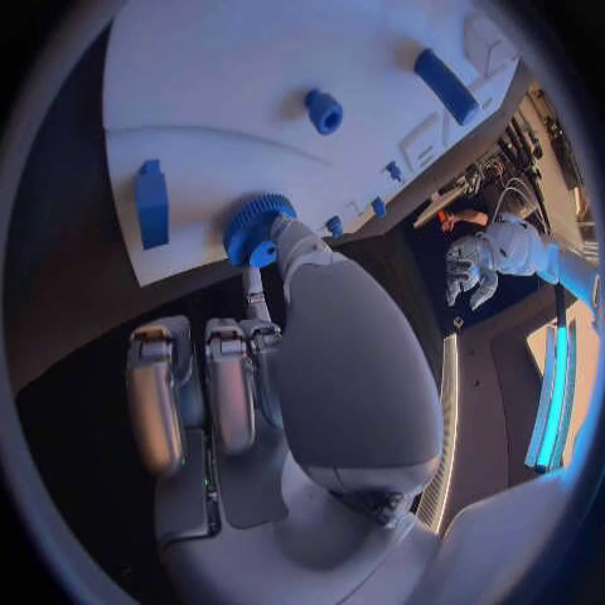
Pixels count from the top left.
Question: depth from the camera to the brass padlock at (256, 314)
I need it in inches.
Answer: Not in this picture.

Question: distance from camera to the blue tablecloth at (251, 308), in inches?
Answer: Blue tablecloth not found.

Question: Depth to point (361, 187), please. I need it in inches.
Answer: 7.3

